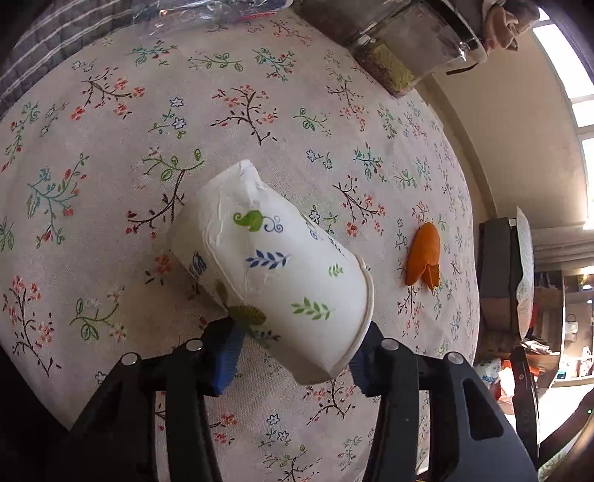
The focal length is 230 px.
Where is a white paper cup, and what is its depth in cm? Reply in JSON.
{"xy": [289, 283], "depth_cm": 7.4}
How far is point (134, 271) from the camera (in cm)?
9.7
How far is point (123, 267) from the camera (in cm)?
9.4
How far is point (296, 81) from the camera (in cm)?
16.5
